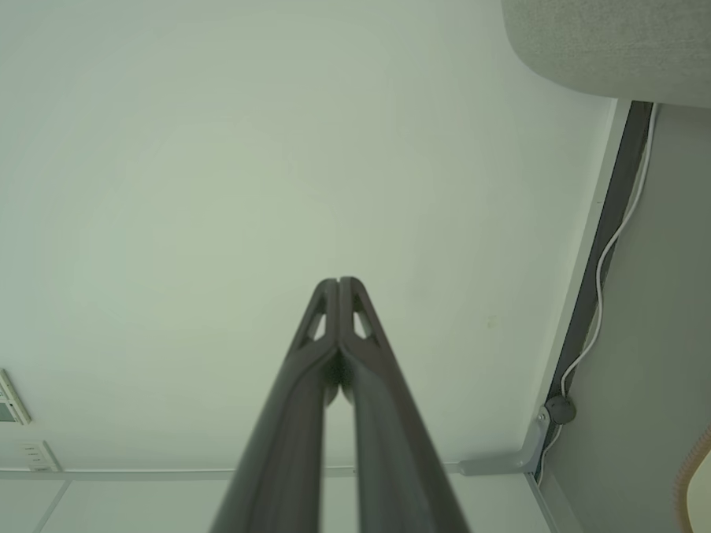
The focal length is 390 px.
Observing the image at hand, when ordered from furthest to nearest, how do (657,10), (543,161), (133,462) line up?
(133,462)
(543,161)
(657,10)

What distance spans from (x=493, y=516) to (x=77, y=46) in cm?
118.4

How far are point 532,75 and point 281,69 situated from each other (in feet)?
1.18

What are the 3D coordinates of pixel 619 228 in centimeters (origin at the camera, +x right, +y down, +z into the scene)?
(45.1, -6.5, 69.1)

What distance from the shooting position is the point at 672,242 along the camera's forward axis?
1.884 ft

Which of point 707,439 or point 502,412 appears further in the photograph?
point 502,412

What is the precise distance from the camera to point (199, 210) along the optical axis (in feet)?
2.04

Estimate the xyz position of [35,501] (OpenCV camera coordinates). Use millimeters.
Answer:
(-746, 552, 839)

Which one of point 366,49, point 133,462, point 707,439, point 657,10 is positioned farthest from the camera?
point 133,462

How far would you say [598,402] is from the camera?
2.590 feet

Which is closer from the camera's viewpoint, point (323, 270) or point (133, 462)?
point (323, 270)

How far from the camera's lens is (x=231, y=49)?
0.50 metres

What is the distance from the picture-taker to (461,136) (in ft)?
1.99

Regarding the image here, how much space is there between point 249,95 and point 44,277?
0.50 meters

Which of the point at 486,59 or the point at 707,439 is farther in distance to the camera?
the point at 486,59

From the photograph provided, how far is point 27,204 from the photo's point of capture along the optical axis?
0.59m

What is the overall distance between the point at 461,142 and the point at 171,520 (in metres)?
0.97

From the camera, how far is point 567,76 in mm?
364

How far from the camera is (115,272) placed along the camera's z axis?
660mm

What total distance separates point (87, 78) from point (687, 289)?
2.914 feet

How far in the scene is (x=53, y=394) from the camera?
2.571 ft

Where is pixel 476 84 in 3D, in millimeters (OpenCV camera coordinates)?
(174, -262, 565)

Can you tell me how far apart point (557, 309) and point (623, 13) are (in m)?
0.66
